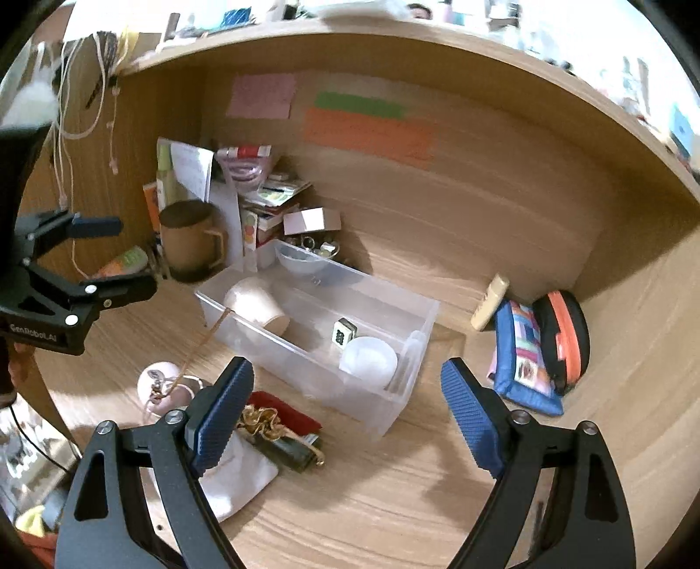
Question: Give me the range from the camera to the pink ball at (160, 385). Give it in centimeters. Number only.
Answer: 19.9

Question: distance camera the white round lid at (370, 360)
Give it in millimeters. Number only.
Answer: 294

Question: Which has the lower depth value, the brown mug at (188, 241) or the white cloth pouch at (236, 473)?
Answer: white cloth pouch

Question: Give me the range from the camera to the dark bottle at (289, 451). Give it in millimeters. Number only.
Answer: 192

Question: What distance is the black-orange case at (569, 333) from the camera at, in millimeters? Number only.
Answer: 250

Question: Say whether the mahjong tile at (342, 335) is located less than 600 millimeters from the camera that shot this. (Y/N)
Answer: Y

